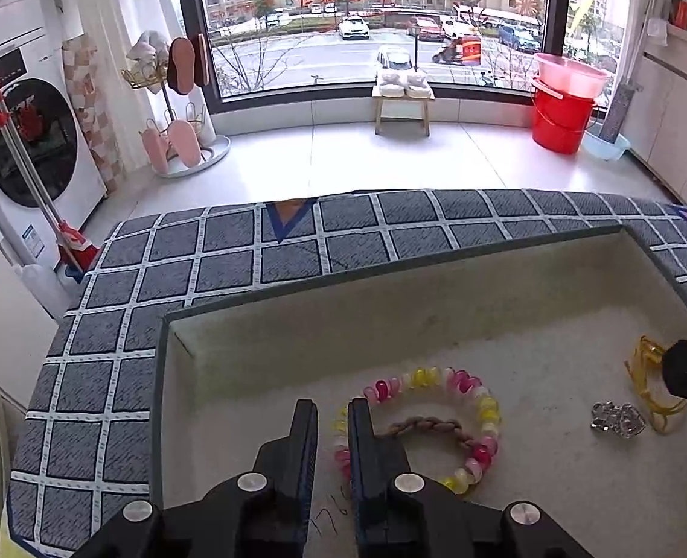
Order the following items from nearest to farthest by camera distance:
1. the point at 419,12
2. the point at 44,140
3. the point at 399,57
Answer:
1. the point at 44,140
2. the point at 419,12
3. the point at 399,57

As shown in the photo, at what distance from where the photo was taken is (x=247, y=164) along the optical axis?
151.0 cm

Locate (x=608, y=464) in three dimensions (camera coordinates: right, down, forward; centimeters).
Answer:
(12.8, 8.4, 12.7)

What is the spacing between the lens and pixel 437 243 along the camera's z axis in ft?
0.794

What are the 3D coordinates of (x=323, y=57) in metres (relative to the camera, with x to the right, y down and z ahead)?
(-0.089, -1.102, 1.605)

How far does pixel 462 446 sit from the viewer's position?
0.456ft

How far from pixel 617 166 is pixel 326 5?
1.647 meters

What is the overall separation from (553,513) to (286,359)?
147 millimetres

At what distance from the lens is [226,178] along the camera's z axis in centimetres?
144.4

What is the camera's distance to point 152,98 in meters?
1.409

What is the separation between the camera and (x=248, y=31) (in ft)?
4.834

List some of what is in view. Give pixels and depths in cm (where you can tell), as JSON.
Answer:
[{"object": "beaded bracelet", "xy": [450, 384]}, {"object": "bead bracelet", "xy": [427, 427]}, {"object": "tray", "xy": [450, 289], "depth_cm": 18.8}]

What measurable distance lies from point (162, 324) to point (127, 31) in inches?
67.10

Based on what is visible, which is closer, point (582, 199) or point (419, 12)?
point (582, 199)

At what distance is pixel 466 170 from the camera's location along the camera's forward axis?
55.31 inches

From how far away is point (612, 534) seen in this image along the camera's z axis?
0.103 meters

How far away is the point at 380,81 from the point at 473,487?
1735 millimetres

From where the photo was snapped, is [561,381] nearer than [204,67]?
Yes
